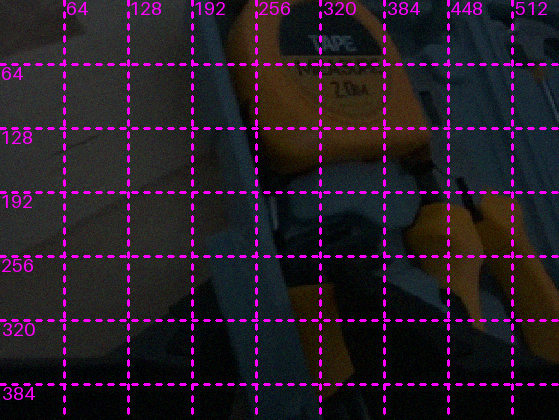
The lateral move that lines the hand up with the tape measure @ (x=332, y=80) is 0.007 meters right.
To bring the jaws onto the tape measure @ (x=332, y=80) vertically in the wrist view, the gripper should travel 0.053 meters up.
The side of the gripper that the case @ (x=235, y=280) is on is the left.
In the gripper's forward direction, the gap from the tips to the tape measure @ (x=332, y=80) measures 0.008 meters.
